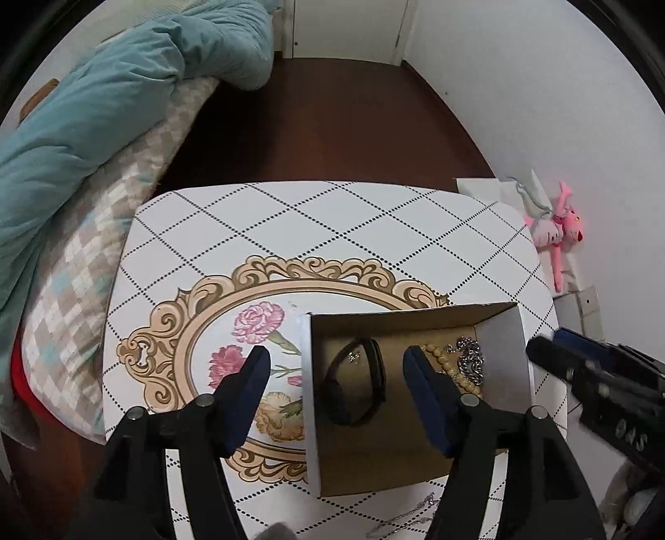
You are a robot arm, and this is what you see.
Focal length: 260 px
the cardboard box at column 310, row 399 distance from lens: 0.136 meters
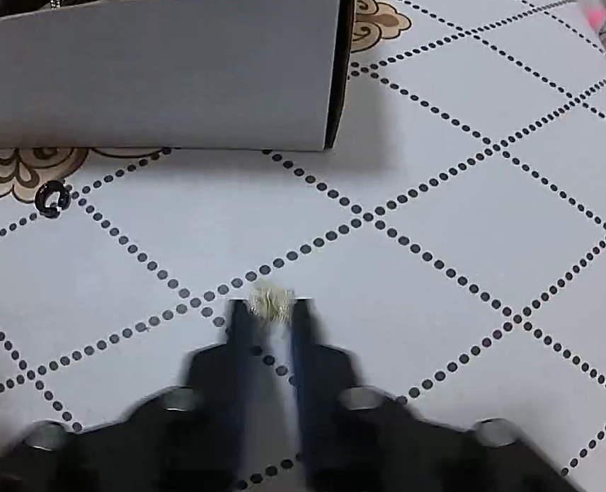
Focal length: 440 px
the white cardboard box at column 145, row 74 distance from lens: 0.115 meters
